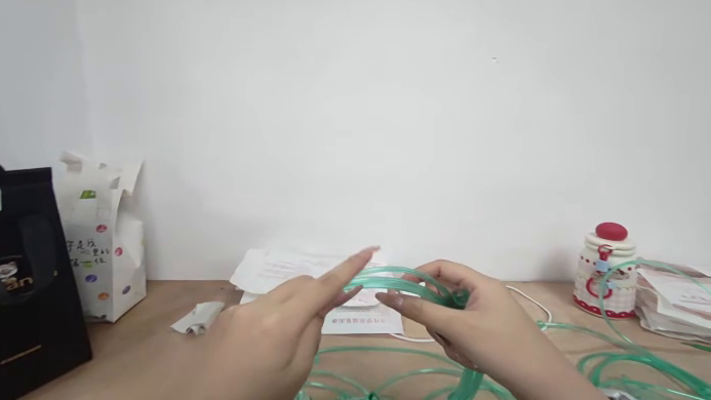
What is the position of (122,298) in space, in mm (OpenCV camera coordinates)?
(-357, 191, 545)

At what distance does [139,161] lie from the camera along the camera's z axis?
0.577 meters

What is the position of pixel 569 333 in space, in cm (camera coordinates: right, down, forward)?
(31.0, 24.5, 51.7)

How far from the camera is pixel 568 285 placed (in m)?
0.654

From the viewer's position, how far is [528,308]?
0.572 m

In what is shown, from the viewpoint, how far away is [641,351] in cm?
47.2

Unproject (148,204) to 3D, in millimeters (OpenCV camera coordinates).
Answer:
(-383, 4, 616)

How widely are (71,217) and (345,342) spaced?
46.6cm

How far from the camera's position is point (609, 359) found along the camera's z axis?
45.8cm

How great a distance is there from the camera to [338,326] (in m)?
0.515

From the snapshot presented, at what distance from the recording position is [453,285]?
247mm

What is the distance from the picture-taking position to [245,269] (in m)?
0.550

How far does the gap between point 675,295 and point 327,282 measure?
1.858 ft

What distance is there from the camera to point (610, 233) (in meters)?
0.511
